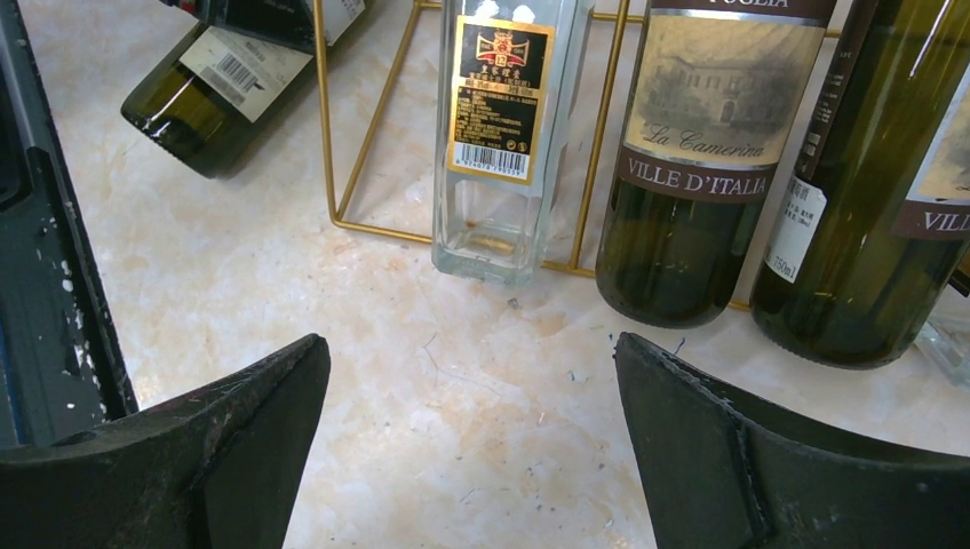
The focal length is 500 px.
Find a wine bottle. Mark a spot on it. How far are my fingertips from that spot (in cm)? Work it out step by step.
Where the fingertips would meet: pixel (472, 346), depth ≈ 14.9 cm
Wine bottle: pixel (204, 103), depth ≈ 33.4 cm
Forward = object depth − fingertip depth = 33.4 − 14.9 = 18.5 cm
Right of the fingertips ≈ -18.8 cm
Down from the fingertips ≈ -14.0 cm
Total distance = √(forward² + right² + down²) = √(18.5² + (-18.8)² + (-14.0)²) = 29.9 cm
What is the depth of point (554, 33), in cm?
21.3
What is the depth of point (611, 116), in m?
0.347
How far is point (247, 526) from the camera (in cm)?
9.6
